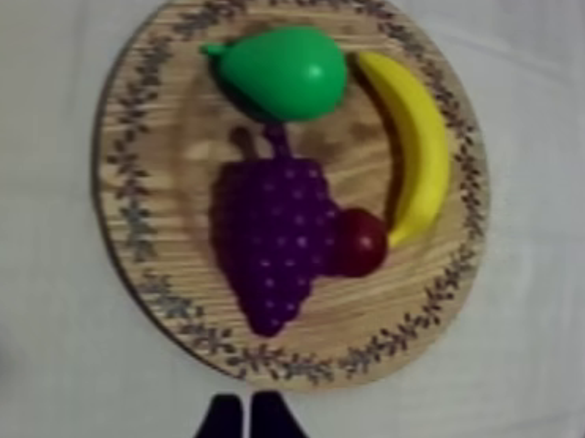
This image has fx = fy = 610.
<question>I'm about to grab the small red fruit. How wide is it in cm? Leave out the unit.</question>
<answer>4</answer>
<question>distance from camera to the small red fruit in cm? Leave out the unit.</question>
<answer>41</answer>
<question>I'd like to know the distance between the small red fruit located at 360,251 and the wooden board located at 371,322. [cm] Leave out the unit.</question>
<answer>7</answer>
